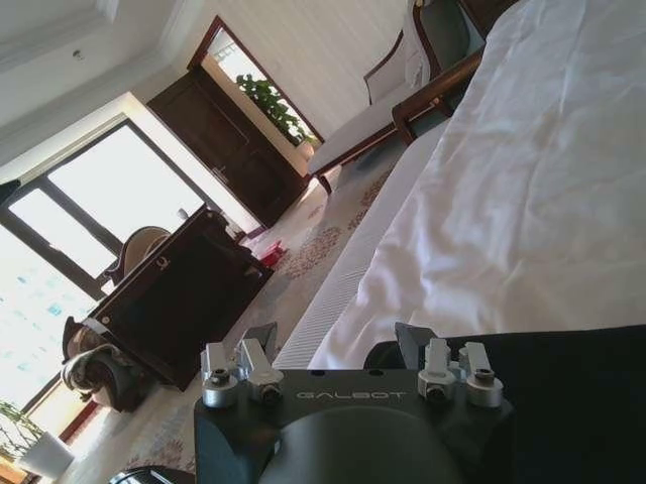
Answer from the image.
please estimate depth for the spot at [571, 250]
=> ~0.34 metres
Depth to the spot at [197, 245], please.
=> ~3.23 metres
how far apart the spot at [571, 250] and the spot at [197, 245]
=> ~3.13 metres
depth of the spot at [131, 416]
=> ~3.14 metres
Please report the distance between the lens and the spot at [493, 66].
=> ~0.98 metres
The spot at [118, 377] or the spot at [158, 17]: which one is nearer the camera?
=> The spot at [118, 377]
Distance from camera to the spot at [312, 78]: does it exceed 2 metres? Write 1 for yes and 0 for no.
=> 1
